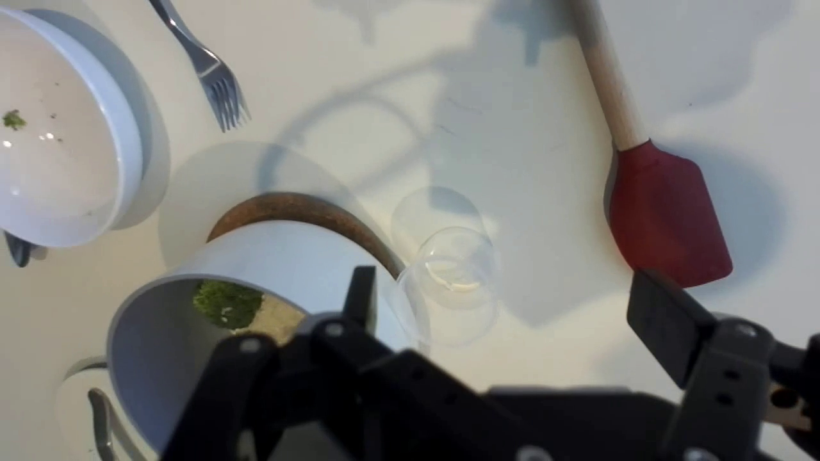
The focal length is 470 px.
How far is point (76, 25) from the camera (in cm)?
35.8
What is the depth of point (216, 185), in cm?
38.7
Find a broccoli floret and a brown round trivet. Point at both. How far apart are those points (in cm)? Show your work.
Broccoli floret: pixel (226, 301), depth ≈ 37.5 cm
Brown round trivet: pixel (277, 205), depth ≈ 37.0 cm
Gap in the image plane ≈ 8.7 cm
Depth gap = 37.5 − 37.0 = 0.5 cm
Straight-line distance = √(gap in the image plane² + depth gap²) = √(8.7² + 0.5²) = 8.7 cm
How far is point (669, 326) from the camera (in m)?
0.134
